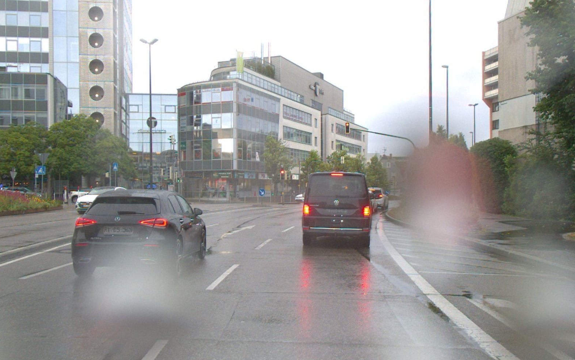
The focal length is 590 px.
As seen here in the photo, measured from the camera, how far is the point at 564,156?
25.3 m

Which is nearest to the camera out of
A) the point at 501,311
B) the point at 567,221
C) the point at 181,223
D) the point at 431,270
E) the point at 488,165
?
the point at 501,311

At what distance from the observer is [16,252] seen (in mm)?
13207

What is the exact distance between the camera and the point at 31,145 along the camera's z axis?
242 ft

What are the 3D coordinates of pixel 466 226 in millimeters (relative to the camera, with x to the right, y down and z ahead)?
(6081, 1518, 20094)

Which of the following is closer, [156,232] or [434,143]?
[156,232]

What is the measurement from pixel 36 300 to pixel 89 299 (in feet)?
3.11

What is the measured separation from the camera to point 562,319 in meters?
7.13

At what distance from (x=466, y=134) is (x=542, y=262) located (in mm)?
12127

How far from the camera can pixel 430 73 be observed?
36.0 meters

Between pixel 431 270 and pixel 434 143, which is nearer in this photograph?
pixel 431 270

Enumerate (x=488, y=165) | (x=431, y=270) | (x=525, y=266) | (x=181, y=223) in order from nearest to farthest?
(x=181, y=223)
(x=431, y=270)
(x=525, y=266)
(x=488, y=165)

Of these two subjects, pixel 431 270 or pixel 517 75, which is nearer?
pixel 431 270

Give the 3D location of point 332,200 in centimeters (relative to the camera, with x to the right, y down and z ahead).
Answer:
(116, 52, 1548)

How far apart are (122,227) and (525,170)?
2435cm

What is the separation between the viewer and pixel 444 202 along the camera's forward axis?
2143 cm

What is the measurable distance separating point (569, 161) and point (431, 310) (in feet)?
67.7

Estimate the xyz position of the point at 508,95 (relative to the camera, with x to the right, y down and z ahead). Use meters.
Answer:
(13.14, -4.81, 35.50)

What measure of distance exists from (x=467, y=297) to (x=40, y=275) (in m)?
6.37

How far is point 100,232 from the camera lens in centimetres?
916

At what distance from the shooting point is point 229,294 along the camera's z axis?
8256mm

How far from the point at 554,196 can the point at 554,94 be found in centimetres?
414

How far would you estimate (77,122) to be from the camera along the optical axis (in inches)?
2970
